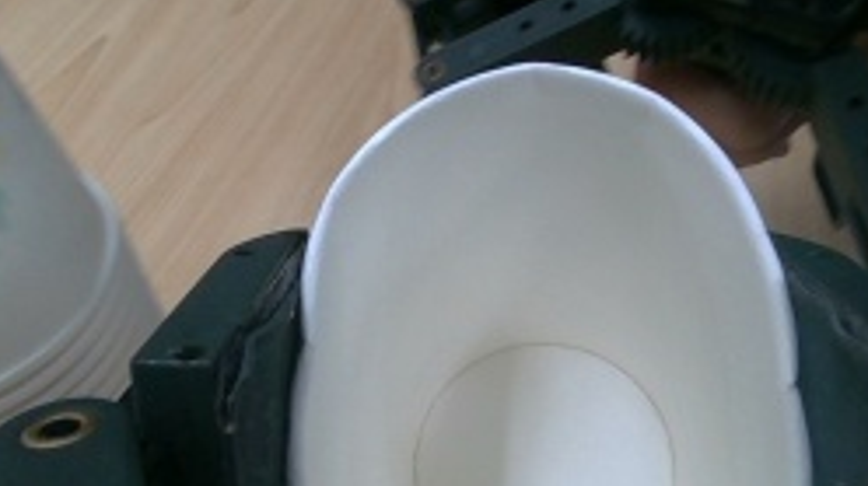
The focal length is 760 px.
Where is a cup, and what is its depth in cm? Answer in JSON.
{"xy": [544, 456], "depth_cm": 13.0}
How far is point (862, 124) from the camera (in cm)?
14.7
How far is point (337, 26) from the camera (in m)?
0.388
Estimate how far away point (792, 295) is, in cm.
9.2
